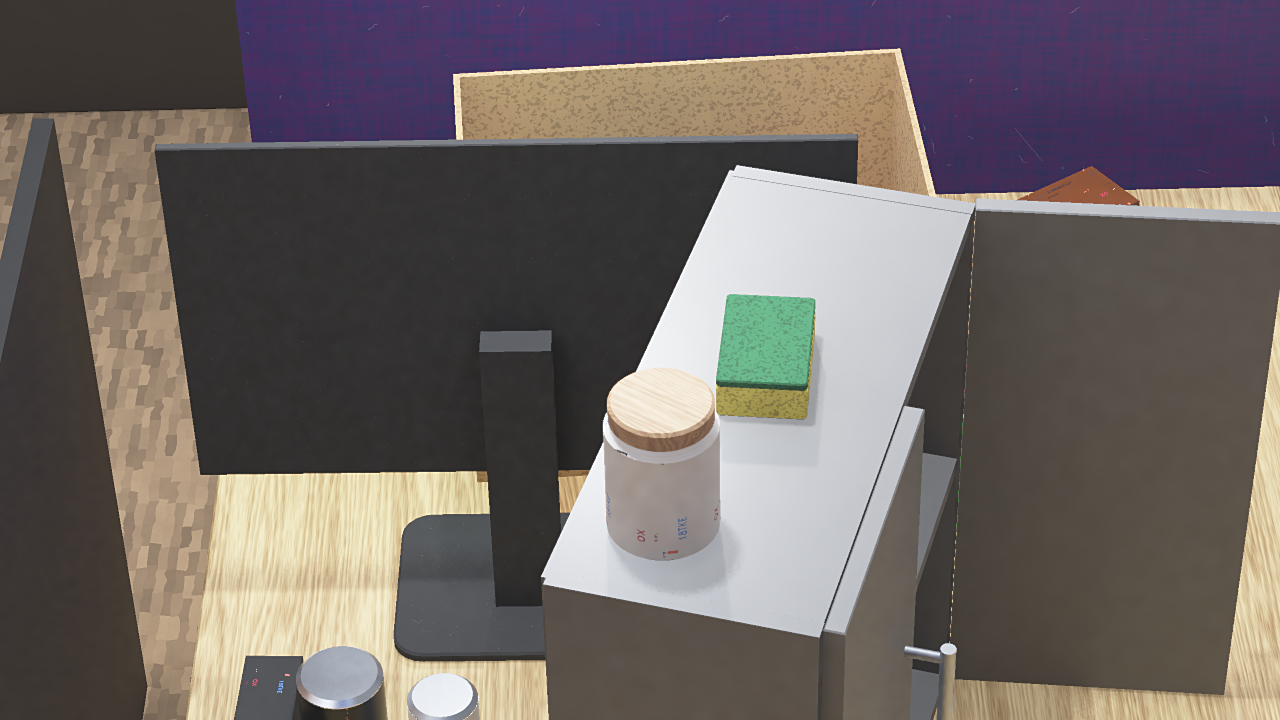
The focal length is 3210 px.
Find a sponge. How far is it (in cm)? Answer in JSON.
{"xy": [765, 356], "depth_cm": 209.7}
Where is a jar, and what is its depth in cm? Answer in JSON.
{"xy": [662, 464], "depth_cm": 193.5}
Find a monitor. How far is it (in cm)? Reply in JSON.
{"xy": [440, 327], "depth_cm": 247.6}
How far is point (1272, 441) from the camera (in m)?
2.785
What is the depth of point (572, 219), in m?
2.410
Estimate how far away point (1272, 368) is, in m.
2.861
